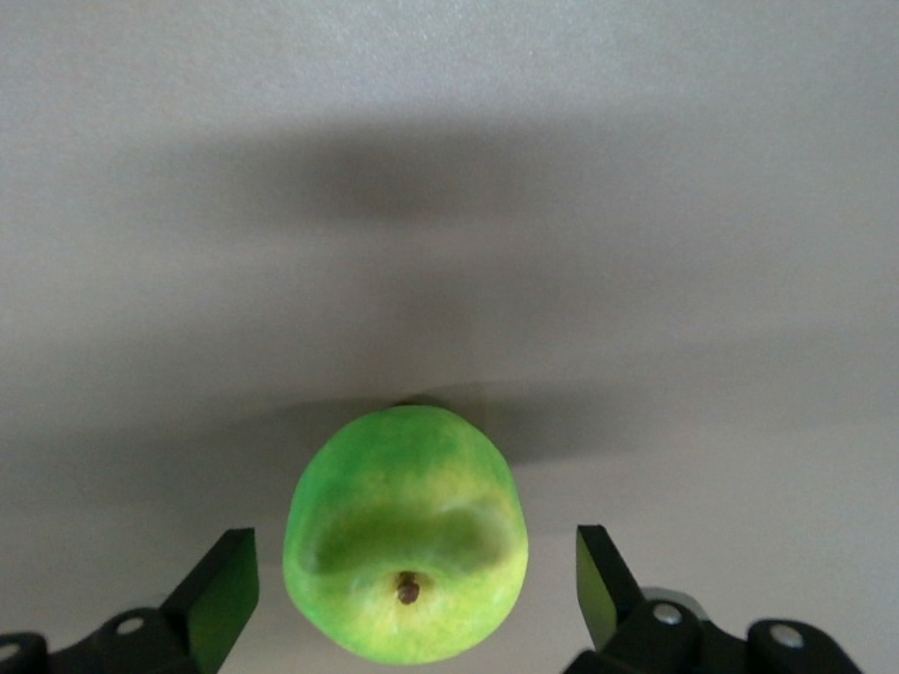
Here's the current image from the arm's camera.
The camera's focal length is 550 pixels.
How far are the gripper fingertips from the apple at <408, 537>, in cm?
0.5

